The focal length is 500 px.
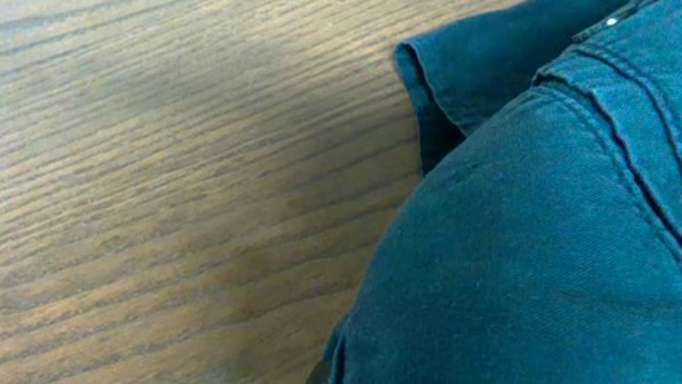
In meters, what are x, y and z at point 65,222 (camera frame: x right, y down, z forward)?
(-0.123, 0.014, 0.227)

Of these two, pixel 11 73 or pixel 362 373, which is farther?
pixel 11 73

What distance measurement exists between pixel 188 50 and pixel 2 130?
0.10m

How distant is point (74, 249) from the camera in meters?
0.22

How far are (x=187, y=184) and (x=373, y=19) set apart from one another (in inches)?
4.93

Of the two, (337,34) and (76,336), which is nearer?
(76,336)

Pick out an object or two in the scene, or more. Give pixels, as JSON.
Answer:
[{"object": "cloth", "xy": [585, 241]}]

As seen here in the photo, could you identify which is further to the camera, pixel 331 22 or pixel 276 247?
pixel 331 22

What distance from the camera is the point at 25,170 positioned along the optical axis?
240 mm

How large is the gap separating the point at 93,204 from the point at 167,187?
34mm

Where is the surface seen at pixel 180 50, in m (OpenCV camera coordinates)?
(-0.082, -0.073, 0.262)

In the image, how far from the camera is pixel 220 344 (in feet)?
0.65

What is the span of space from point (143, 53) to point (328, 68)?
97 mm

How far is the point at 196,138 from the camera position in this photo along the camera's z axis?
240 mm

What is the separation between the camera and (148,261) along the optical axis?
0.22m

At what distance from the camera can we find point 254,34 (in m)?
0.26

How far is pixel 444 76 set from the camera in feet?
0.78

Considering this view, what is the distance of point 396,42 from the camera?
253 mm
